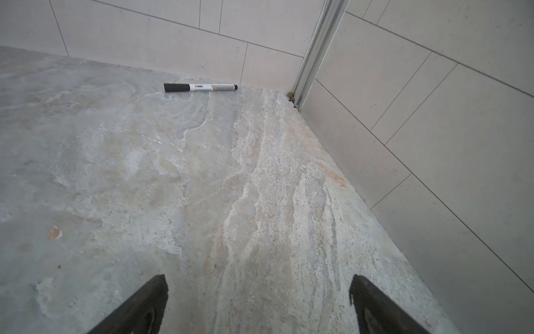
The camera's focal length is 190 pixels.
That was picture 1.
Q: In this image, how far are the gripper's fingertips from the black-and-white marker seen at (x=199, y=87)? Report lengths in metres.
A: 0.341
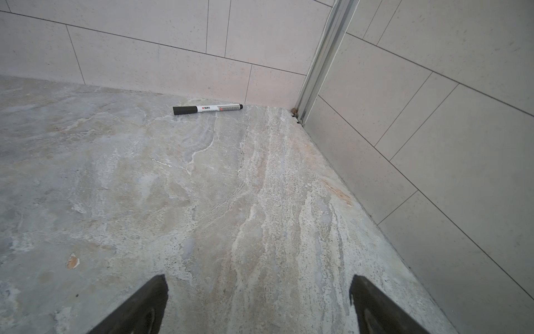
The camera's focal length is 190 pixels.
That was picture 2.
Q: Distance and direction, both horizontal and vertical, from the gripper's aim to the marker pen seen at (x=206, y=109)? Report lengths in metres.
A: left 0.099, up 0.028
